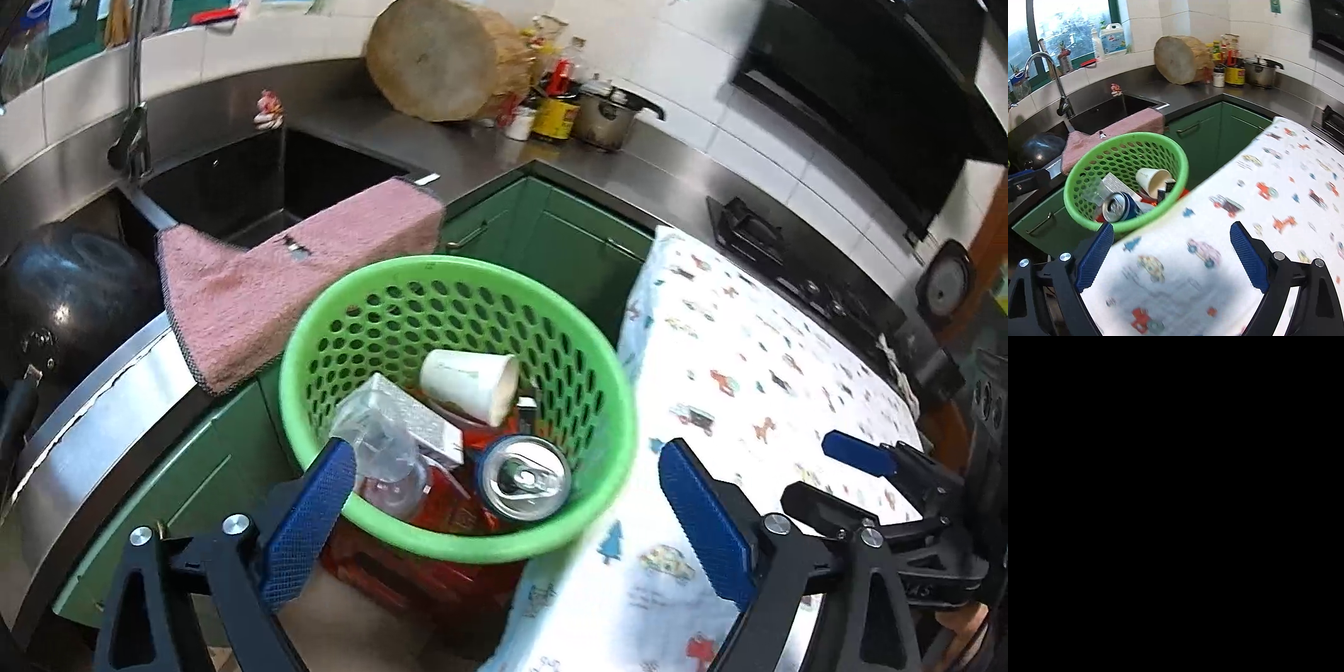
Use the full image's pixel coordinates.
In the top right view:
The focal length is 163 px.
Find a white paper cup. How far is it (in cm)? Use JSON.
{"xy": [1152, 179], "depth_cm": 38.2}
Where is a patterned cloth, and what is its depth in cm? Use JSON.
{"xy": [1290, 198], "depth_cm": 24.2}
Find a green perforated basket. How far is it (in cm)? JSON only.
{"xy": [1124, 137], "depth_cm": 40.3}
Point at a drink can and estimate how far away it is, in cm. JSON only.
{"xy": [1118, 207], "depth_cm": 25.8}
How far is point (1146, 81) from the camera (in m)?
0.902
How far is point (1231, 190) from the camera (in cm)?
27.3
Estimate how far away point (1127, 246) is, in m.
0.221
